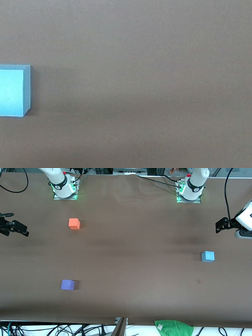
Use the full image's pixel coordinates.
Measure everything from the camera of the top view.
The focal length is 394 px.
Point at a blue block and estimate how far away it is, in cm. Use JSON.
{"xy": [3, 90], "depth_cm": 49.6}
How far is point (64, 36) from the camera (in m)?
0.544
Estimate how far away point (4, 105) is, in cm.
50.1
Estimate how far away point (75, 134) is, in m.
0.568
